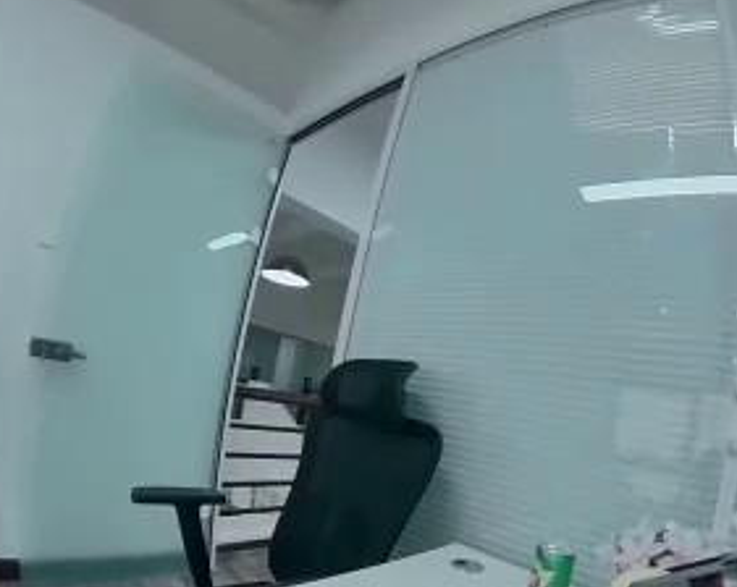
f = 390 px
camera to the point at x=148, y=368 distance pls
The z-distance from the camera to the point at x=148, y=368 is 177.7 cm.
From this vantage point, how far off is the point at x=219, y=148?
From the viewpoint of this photo, the point at x=219, y=148 is 210.4 cm away.
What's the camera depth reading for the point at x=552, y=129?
The estimated depth of the point at x=552, y=129 from the camera is 102.8 cm.
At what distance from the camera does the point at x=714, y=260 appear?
The point at x=714, y=260 lies at roughly 61.4 cm from the camera.
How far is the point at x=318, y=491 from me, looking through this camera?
From where the picture was taken, the point at x=318, y=491 is about 96.6 cm away.
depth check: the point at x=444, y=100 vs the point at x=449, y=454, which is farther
Comparing how far the point at x=444, y=100 and the point at x=449, y=454 are from the camera, the farther is the point at x=444, y=100.
